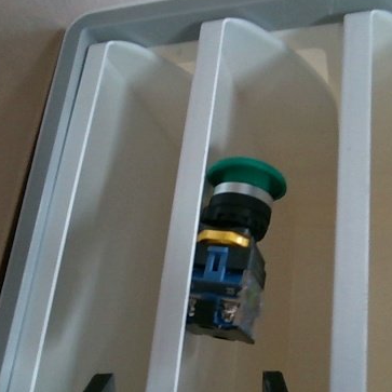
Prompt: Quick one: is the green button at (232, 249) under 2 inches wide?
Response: yep

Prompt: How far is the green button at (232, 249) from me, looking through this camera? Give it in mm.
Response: 174 millimeters

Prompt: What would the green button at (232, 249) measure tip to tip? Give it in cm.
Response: 7.8 centimeters

